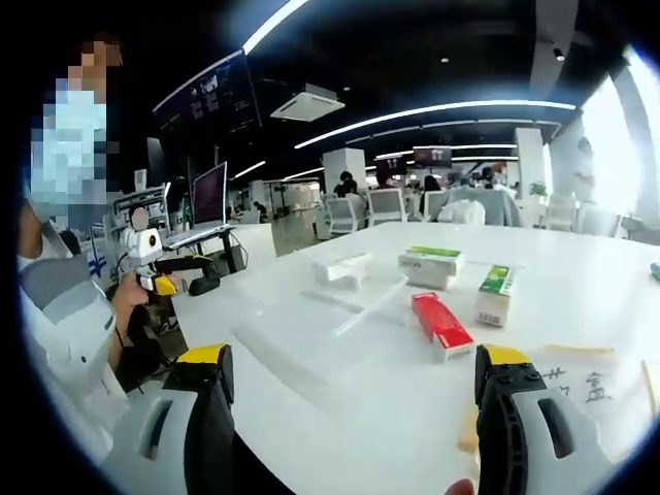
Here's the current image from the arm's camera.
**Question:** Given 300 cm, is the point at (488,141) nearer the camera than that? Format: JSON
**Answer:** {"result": false}

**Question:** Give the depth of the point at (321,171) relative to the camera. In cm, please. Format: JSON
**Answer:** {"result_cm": 550.9}

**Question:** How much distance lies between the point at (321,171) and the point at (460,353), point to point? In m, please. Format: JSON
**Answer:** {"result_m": 5.825}

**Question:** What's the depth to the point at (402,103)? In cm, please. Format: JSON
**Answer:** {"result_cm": 349.1}

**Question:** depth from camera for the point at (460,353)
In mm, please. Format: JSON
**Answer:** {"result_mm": 208}

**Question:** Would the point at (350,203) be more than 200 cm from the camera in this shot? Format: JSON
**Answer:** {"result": true}

